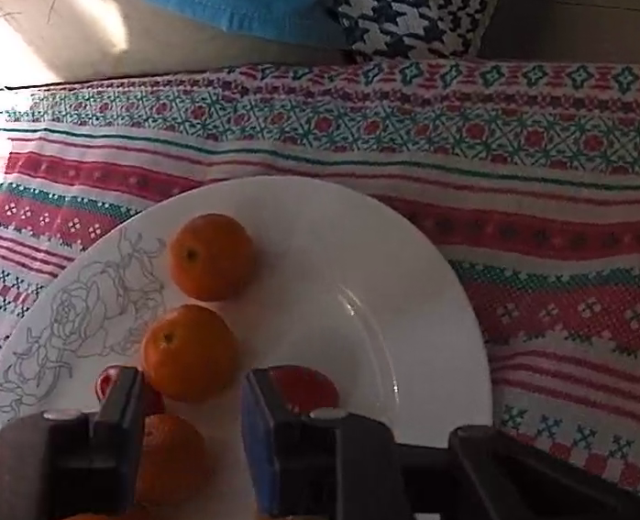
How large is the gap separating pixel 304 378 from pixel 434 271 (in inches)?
1.99

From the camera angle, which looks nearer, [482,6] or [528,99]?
[528,99]

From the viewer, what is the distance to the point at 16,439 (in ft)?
0.271

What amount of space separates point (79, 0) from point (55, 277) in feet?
0.453

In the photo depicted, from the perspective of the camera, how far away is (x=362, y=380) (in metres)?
0.209

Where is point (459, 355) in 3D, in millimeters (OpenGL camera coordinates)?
(40, -27, -191)

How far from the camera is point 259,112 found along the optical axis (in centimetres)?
28.9

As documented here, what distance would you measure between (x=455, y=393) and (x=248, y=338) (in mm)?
78

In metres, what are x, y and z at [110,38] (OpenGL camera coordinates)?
(-0.105, 0.114, -0.327)

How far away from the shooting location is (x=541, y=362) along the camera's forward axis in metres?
0.185

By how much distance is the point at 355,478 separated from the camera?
0.267ft

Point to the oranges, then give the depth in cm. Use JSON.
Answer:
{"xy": [191, 353], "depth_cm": 21.5}

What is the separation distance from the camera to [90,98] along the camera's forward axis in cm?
34.4

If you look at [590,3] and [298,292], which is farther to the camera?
[590,3]

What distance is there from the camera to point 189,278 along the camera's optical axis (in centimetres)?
23.4

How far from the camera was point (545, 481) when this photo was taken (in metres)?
0.081

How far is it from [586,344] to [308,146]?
13.8cm

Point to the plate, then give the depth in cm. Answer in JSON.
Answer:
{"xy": [388, 287], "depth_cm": 21.6}

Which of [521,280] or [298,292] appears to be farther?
[298,292]
